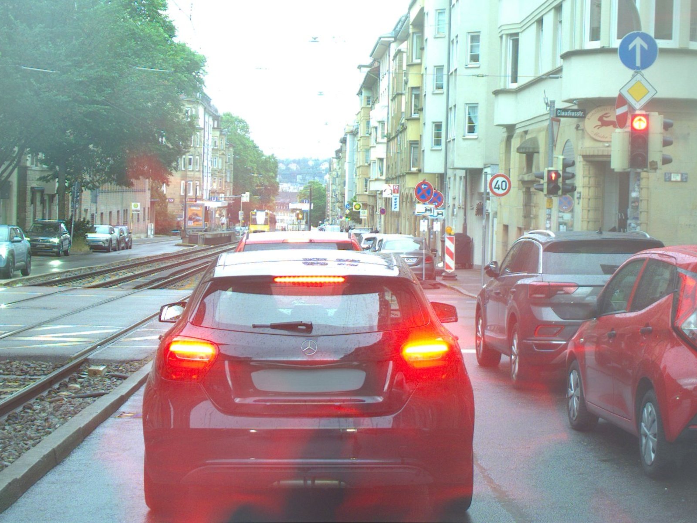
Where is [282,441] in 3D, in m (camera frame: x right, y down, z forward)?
(-0.34, 0.91, 7.58)

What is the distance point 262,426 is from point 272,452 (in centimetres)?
17

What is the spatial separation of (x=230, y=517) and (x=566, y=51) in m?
34.9

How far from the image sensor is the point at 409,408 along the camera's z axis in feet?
25.0

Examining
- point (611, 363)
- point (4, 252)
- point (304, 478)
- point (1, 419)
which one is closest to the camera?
point (304, 478)

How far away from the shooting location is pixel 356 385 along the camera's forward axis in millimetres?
7568

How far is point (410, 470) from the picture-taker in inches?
296

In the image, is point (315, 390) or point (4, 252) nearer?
point (315, 390)

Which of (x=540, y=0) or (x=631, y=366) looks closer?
(x=631, y=366)

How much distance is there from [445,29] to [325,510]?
66447 millimetres

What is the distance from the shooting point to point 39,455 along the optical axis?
31.3 ft

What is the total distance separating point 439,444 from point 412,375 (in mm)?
386

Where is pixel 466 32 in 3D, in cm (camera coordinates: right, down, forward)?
(475, -917, 6027)

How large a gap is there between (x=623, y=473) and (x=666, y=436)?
0.77 meters

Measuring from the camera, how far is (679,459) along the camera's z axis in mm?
9110

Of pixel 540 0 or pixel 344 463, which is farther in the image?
pixel 540 0

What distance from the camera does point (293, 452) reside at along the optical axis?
24.7ft

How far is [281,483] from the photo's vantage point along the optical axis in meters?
7.53

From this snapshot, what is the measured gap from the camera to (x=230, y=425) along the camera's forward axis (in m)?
7.57

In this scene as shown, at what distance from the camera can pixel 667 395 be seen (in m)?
9.20

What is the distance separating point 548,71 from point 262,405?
3828 cm

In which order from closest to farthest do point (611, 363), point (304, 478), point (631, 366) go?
1. point (304, 478)
2. point (631, 366)
3. point (611, 363)

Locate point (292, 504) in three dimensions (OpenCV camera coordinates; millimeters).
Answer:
(-284, 1222, 7565)
